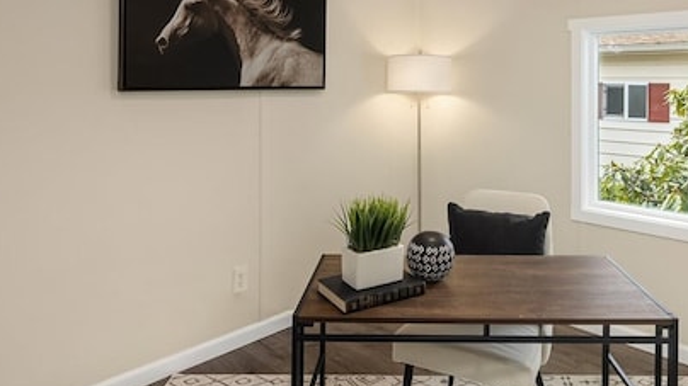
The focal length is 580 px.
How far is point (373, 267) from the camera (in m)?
1.800
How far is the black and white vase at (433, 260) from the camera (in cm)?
191.7
